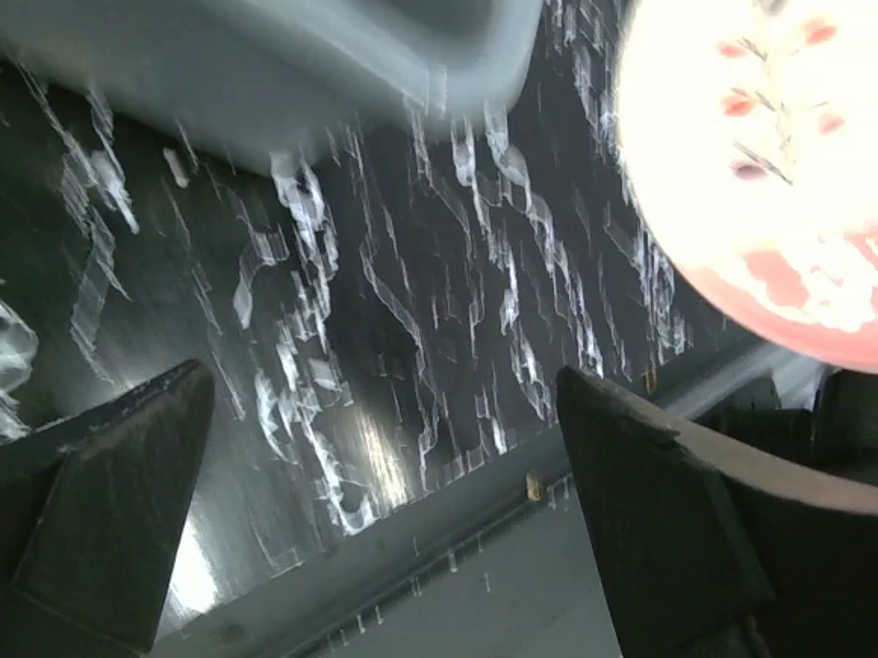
Going sideways, which direction moves the gripper away from the large grey plastic bin at pixel <253, 41>: right or left? -> right
With respect to the large grey plastic bin at pixel <253, 41>, is the cream-and-pink plate at pixel <748, 79> on the right or the left as seen in the photo? -> right
Is a 0.3 metres forward movement of the gripper going to overshoot the cream-and-pink plate at pixel <748, 79> with the fingertips? -> yes
